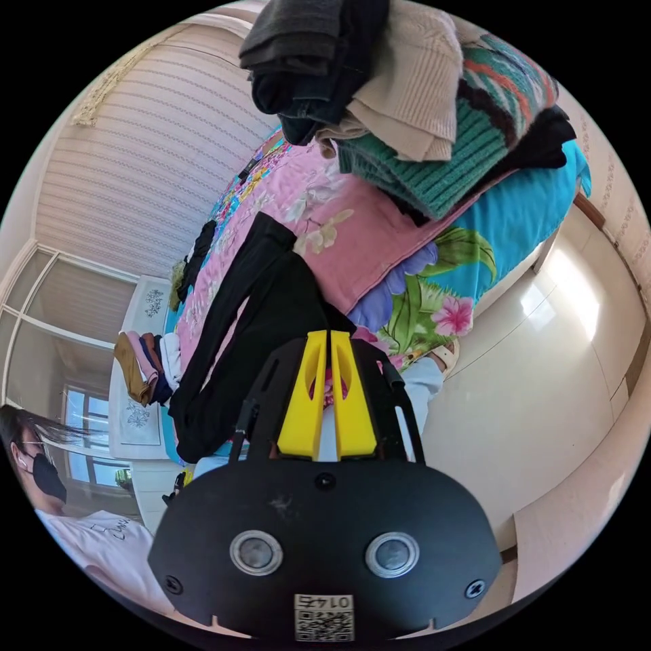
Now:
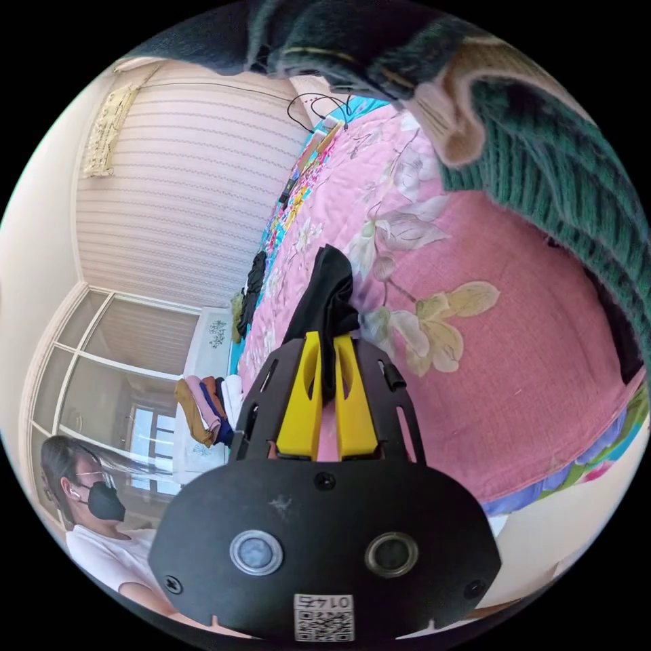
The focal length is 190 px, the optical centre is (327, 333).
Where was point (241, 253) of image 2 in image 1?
[188, 222]
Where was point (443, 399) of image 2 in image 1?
[327, 258]
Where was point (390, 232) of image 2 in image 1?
[315, 196]
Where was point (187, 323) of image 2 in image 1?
[124, 291]
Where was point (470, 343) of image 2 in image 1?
[339, 232]
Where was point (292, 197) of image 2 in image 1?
[252, 175]
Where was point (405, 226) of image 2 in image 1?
[324, 193]
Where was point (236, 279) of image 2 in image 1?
[178, 248]
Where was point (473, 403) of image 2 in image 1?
[340, 254]
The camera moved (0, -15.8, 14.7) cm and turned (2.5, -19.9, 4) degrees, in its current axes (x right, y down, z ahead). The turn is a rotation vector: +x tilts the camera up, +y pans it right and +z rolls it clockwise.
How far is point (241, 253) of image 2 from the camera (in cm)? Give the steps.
Match in image 1: (188, 222)
Lens distortion: too large to triangulate
Depth ~ 194.2 cm
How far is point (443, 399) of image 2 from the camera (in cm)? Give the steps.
Match in image 1: (327, 258)
Lens distortion: too large to triangulate
Depth ~ 12.7 cm
